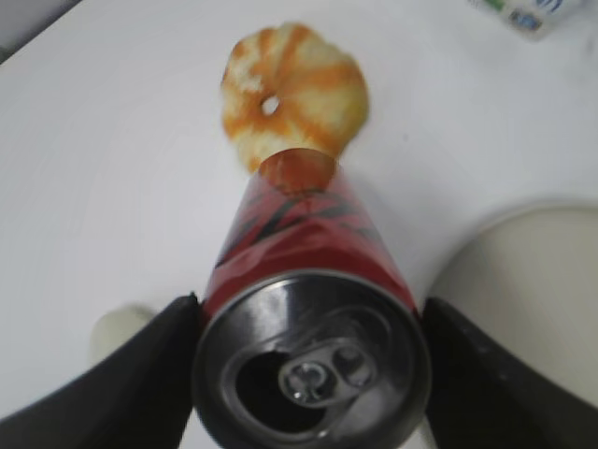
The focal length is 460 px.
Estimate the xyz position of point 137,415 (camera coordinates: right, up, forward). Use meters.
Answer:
(-0.027, -0.034, 0.077)

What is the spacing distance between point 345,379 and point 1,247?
37.0 centimetres

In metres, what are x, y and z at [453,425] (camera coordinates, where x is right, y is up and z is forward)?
(0.032, -0.045, 0.097)

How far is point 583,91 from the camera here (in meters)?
0.321

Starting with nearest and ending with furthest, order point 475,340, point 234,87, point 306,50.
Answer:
point 475,340 → point 306,50 → point 234,87

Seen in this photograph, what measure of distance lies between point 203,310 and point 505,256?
0.271 meters

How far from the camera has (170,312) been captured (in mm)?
106

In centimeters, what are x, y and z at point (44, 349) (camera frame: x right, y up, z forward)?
(-20.3, -10.9, 36.5)

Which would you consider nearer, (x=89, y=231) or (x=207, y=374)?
(x=207, y=374)

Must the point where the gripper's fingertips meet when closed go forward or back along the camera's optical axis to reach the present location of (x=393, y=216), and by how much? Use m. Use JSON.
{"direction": "forward", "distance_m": 0.215}

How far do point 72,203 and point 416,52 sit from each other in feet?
0.939

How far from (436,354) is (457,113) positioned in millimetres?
260

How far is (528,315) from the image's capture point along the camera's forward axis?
0.318 meters

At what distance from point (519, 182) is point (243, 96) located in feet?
0.681

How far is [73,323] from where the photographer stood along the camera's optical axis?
362 mm

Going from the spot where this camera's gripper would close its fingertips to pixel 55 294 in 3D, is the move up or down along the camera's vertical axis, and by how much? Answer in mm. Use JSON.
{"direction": "down", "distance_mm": 33}

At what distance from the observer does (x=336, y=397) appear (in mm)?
98

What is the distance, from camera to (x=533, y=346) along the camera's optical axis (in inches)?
12.51

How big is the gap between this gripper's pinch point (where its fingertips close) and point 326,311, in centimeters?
3.0

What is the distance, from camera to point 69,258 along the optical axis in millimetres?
363

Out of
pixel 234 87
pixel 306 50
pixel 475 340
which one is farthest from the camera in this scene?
pixel 234 87

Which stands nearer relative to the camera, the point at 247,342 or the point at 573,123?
the point at 247,342

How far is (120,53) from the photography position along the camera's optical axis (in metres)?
0.360

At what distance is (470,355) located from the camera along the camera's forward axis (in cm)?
8.9

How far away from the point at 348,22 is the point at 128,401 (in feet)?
1.052

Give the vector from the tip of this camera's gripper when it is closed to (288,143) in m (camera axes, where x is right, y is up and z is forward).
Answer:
(-0.011, 0.079, 0.196)

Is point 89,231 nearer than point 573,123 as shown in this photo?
No
